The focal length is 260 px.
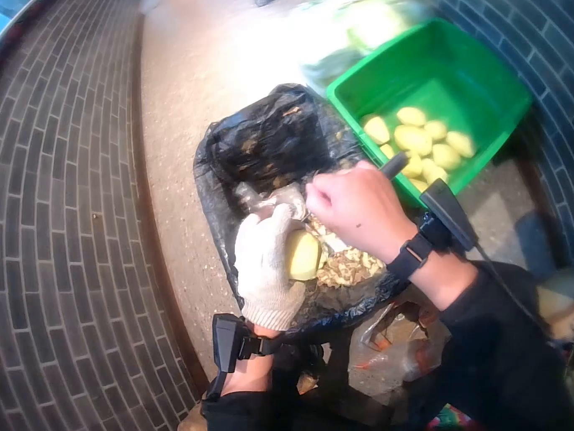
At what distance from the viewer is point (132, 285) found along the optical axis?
78.8cm

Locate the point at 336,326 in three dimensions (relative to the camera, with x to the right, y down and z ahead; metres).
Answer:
(0.104, 0.232, 0.499)

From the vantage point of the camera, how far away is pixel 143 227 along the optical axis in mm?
983

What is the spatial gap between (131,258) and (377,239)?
904mm

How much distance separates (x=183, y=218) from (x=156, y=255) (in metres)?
0.194

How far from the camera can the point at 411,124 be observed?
69.8 centimetres

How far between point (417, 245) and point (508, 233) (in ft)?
2.464

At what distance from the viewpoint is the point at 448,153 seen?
2.129 feet

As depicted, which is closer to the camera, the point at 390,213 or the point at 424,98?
the point at 390,213

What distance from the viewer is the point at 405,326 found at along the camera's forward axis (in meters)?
0.712

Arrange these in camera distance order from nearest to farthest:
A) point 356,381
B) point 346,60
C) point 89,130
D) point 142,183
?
1. point 346,60
2. point 356,381
3. point 89,130
4. point 142,183

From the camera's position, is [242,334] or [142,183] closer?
[242,334]

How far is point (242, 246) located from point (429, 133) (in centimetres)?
67.0

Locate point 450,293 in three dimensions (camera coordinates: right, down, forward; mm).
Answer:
(157, 74, 204)

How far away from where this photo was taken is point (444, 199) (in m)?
0.199

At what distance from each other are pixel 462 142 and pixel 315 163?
481 mm

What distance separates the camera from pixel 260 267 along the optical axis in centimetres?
28.0

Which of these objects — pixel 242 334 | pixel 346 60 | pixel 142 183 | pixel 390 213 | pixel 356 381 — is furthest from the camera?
pixel 142 183

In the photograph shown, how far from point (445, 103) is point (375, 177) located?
2.167 ft

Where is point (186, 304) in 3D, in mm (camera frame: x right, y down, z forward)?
(-417, 367, 961)

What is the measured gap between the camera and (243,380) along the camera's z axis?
0.280m

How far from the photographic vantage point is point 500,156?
632 mm

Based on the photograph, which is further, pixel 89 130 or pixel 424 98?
pixel 89 130
